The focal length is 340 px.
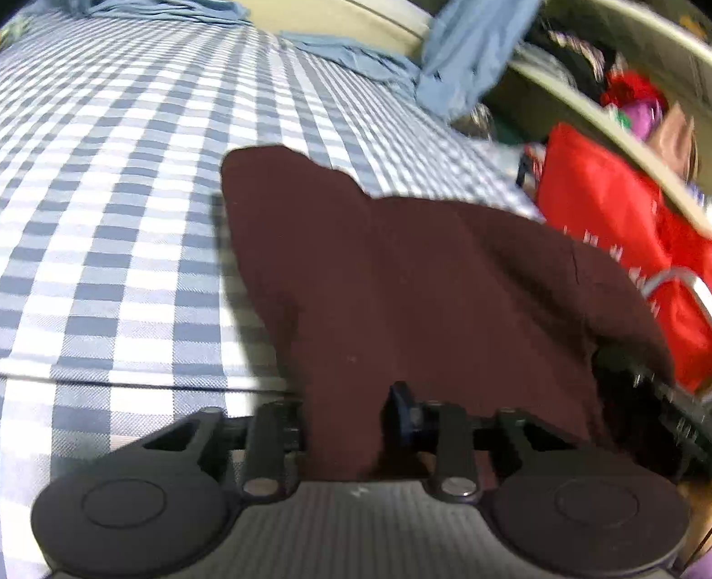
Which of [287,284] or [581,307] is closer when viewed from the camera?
[287,284]

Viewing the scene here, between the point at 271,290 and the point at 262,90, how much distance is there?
428 mm

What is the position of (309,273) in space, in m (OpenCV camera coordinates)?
(-0.023, -0.008, 0.168)

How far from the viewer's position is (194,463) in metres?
0.06

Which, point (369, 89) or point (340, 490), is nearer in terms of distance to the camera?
point (340, 490)

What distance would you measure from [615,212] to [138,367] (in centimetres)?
71.5

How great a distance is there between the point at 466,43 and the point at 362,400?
1222mm

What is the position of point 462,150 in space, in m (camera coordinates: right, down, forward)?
(0.257, -0.340, 0.743)

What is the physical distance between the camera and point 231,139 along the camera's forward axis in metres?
0.31

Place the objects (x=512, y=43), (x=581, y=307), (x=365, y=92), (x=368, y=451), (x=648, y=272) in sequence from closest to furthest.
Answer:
(x=368, y=451)
(x=581, y=307)
(x=648, y=272)
(x=365, y=92)
(x=512, y=43)

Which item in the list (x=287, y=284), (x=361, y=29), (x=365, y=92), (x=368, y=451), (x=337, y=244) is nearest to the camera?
(x=368, y=451)

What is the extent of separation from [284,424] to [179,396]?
0.08 metres

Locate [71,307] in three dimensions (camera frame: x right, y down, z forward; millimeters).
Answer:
(-152, 7, 132)

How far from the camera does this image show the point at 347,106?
0.56 meters

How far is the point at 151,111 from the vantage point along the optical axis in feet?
0.91

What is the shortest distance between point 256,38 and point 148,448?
1025mm

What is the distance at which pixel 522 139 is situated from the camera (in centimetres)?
113.5

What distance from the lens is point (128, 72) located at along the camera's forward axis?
1.030 ft

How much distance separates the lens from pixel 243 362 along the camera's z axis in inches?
6.72

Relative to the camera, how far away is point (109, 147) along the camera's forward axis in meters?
0.21

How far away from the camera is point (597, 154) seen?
515 mm

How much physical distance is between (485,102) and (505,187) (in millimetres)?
768

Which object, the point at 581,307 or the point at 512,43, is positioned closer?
the point at 581,307
